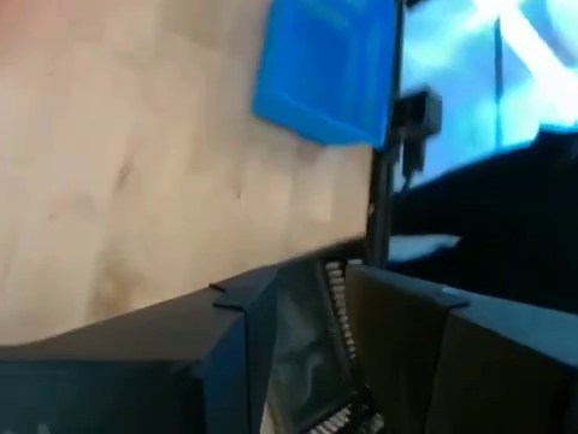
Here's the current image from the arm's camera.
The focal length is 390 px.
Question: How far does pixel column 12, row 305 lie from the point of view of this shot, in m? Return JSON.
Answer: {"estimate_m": 0.220}

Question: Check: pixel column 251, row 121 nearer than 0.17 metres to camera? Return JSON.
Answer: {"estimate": false}

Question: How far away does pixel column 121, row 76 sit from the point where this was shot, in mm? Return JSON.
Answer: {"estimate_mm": 284}

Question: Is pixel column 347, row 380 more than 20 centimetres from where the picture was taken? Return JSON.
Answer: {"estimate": true}

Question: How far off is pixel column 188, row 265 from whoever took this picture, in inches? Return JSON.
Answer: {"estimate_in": 11.5}

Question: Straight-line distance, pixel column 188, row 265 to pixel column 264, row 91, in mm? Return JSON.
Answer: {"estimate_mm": 150}

